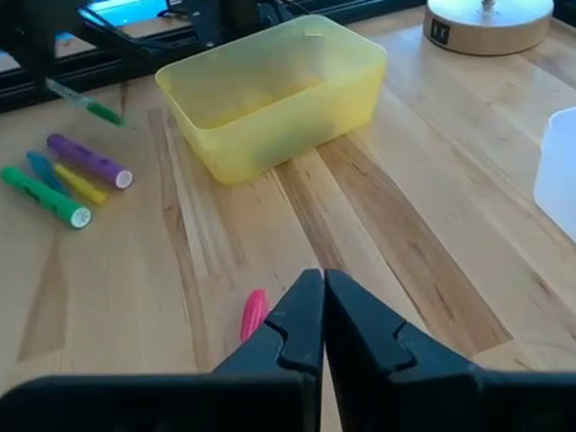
From the viewpoint of this shot, is point (126, 36) under 21 centimetres away? Yes or no?
=> No.
How far does point (163, 286) lie from the point of view of this shot? Roughly is fine. Say it as you would aloud.
=> Thirty centimetres.
distance from point (368, 116) to point (126, 36)? Roughly is fine. Say it as you would aloud.
=> Thirty-one centimetres.
Looking at this photo, what's the depth of point (32, 263)? Roughly is fine. Say it as you would aloud.
=> Thirty-three centimetres.
Which of point (368, 116) and point (442, 209) is at the greater distance from the camera?
=> Point (368, 116).
Estimate depth: point (180, 278). Roughly is fine. Say it as you would aloud.
=> Thirty centimetres.
Estimate the camera's range to point (395, 344). Roughly is fine. Say it as you would aloud.
=> Six centimetres.
